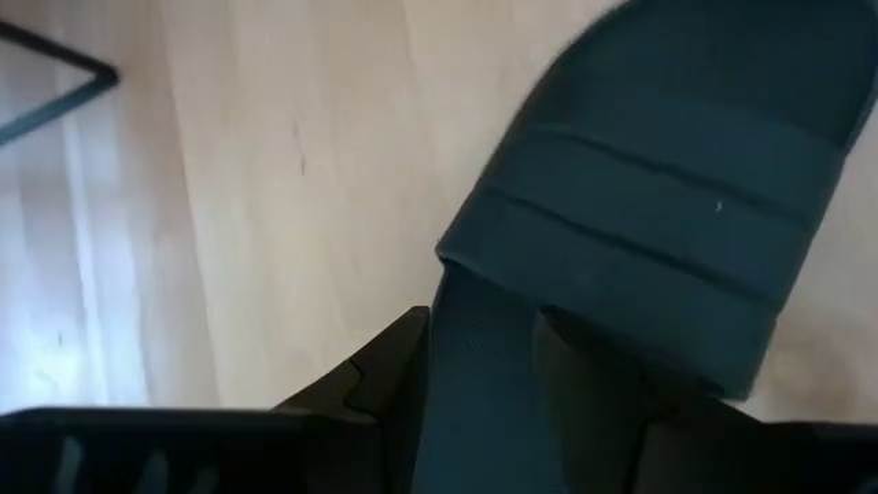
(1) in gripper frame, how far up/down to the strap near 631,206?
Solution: 2.1 cm up.
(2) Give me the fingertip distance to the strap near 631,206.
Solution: 6.8 cm.
